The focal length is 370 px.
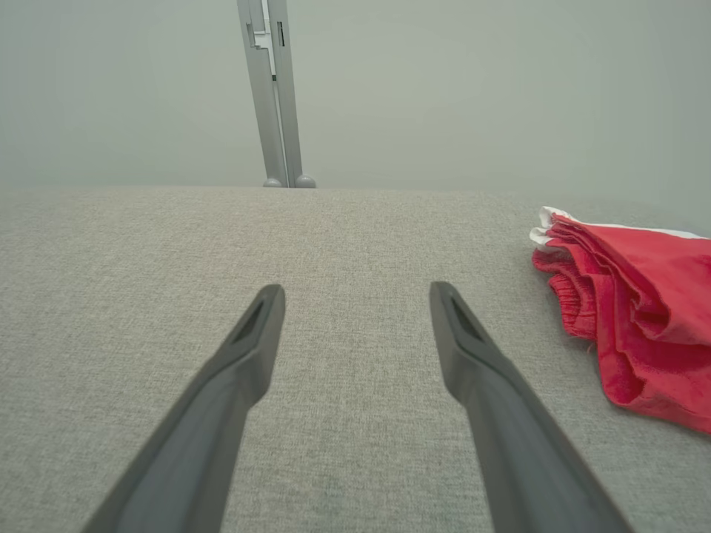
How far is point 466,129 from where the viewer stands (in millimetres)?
667

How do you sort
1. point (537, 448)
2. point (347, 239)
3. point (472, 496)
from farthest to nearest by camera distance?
1. point (347, 239)
2. point (472, 496)
3. point (537, 448)

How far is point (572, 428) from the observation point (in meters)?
0.181

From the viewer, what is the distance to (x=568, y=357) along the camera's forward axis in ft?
0.706

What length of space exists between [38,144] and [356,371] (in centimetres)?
86.8

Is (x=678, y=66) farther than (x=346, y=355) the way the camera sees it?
Yes

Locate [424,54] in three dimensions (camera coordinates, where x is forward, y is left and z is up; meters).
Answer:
(0.595, -0.114, 0.349)

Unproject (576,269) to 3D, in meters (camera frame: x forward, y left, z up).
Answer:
(0.227, -0.136, -0.002)

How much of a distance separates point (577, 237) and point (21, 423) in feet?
1.080

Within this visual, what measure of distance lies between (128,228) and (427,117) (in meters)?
0.529

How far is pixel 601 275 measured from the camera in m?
0.203

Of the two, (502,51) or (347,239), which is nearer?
(347,239)

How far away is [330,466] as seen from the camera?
166 millimetres

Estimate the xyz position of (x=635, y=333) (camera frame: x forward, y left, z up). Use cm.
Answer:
(19.1, -14.6, -3.5)

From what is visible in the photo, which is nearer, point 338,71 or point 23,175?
point 338,71

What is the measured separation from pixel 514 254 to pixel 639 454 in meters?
0.157

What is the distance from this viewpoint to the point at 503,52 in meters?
0.588

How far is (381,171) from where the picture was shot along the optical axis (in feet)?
2.373

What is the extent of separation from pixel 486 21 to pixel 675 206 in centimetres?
53.3

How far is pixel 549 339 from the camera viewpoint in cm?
22.5

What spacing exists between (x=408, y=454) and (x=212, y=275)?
18.0cm

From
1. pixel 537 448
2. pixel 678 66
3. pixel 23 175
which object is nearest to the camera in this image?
pixel 537 448

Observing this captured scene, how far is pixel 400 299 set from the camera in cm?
24.9
